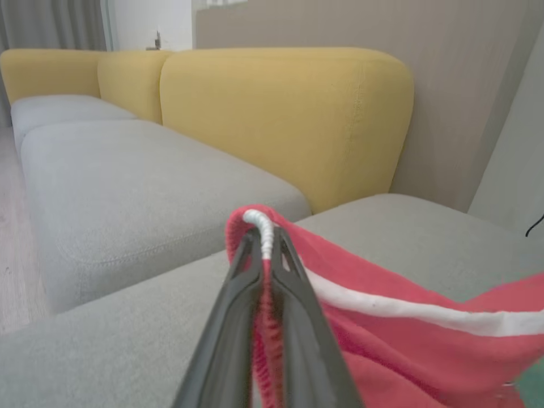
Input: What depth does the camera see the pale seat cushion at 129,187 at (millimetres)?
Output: 598 mm
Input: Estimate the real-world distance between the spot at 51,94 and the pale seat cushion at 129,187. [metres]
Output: 2.186 m
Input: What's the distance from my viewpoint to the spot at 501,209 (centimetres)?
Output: 88.4 cm
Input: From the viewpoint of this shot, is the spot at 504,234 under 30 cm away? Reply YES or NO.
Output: NO
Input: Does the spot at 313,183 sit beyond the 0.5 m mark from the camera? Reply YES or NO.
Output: YES
